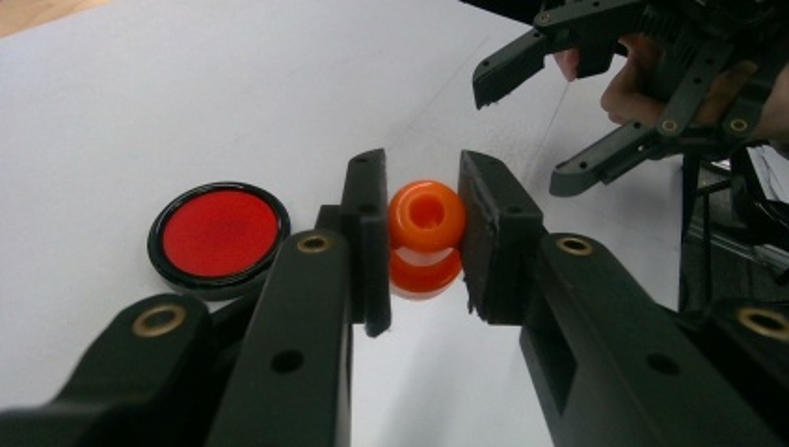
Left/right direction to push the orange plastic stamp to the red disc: left.
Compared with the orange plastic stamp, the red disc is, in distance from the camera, farther.
